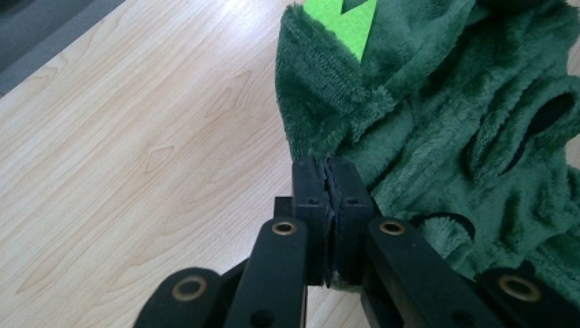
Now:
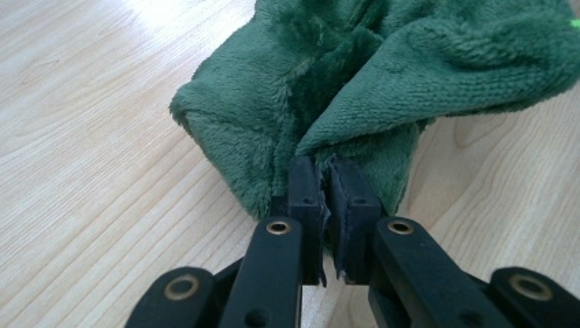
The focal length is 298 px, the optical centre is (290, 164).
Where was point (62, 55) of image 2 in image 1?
[174, 140]
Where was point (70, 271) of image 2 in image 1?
out of view
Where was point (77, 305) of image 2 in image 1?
out of view
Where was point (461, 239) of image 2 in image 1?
out of view
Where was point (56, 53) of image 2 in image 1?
[168, 137]
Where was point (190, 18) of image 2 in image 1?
hidden
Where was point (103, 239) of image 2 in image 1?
out of view
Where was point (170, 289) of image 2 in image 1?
on the gripper
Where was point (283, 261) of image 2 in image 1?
on the gripper
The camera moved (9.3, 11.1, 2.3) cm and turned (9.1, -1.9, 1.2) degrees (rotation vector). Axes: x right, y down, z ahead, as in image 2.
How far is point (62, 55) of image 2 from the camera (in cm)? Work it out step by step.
In image 1: (174, 140)
Lens distortion: small
Without the rotation = (174, 140) rotated by (-9.1, 1.9, -1.2) degrees = (185, 190)
Shift in y = 190 − 55 = 135 px
Pixels from centre = 190 − 164 = 26 px
Depth = (focal length × move down − pixels from centre × move ahead) / shift = (298 × 11.1 − 26 × 2.3) / 135 = (3307.8 − 59.8) / 135 = 3248 / 135 = 24.1 cm
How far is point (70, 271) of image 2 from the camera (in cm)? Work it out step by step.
In image 1: out of view, so can't triangulate
Depth by eye ≈ 14.3 cm
